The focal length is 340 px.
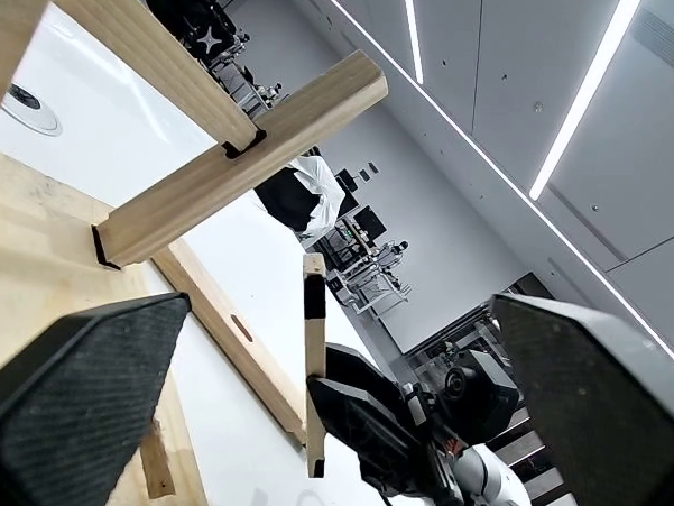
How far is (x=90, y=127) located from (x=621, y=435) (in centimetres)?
45.8

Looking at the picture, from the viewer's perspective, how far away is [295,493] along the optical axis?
0.26 meters

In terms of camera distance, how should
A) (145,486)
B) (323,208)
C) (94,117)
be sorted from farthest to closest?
(323,208) → (94,117) → (145,486)

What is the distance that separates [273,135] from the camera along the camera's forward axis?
0.757ft

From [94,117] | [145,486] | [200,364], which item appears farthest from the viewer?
[94,117]

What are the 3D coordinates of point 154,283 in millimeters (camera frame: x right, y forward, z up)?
(-148, 275, -25)

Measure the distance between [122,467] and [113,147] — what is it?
0.41 metres

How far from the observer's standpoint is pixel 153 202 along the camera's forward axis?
220mm

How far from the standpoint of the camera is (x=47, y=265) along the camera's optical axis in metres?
0.17

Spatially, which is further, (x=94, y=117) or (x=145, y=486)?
(x=94, y=117)

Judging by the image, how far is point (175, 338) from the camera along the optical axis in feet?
0.27

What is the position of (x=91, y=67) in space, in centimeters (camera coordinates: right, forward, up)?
(-32.7, 47.2, 24.5)

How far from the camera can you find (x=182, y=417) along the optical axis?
0.594 ft

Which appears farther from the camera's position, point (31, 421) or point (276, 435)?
point (276, 435)

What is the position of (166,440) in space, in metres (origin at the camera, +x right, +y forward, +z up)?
(-0.085, 0.164, -0.094)

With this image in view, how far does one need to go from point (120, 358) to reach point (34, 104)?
0.35 m

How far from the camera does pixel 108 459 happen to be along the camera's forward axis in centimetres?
5.8

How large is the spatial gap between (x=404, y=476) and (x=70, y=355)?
184 mm

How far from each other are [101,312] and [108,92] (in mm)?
530

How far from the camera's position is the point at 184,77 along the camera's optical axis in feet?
0.59

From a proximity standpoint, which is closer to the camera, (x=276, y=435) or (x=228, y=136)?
(x=228, y=136)

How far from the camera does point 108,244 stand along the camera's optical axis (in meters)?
0.21
